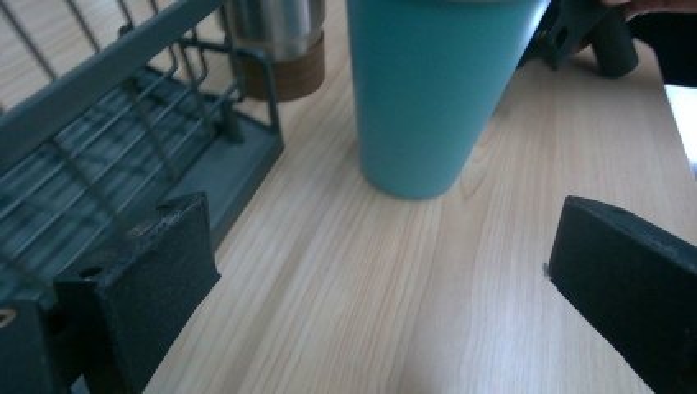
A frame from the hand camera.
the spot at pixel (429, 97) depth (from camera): 5.4 inches
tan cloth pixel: not visible
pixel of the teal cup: (431, 91)
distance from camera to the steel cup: 8.5 inches
